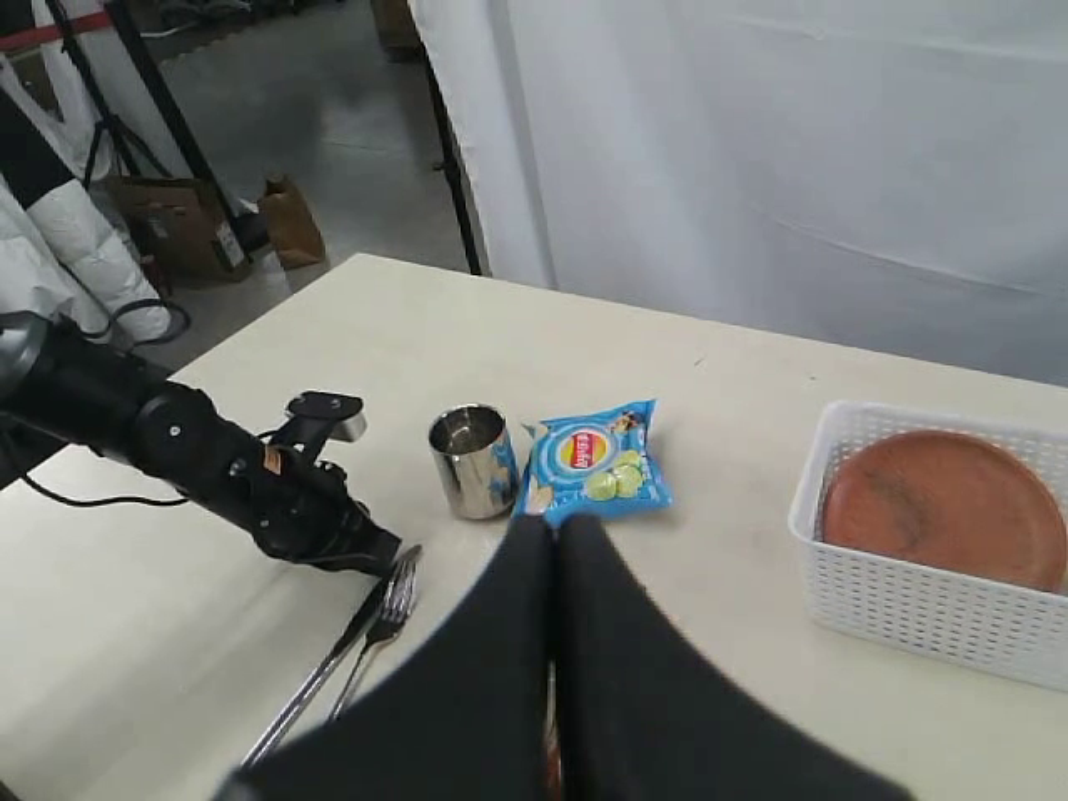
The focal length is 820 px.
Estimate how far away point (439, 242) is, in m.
2.792
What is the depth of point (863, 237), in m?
1.120
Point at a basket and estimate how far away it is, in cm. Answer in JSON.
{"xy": [935, 584], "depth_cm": 48.6}
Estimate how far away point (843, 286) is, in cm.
118.2
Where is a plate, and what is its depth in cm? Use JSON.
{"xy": [943, 506], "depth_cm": 56.6}
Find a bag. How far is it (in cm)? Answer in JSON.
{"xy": [599, 459], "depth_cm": 68.0}
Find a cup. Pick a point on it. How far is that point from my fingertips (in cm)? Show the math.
Where the fingertips would meet: at (543, 597), depth ≈ 12.0 cm
Cup: at (476, 463), depth ≈ 66.7 cm
Forward = object depth - fingertip depth = 66.7 - 12.0 = 54.7 cm
Right of the fingertips ≈ -4.7 cm
Down from the fingertips ≈ 4.5 cm
Straight-line distance = √(forward² + right² + down²) = √(54.7² + (-4.7)² + 4.5²) = 55.1 cm
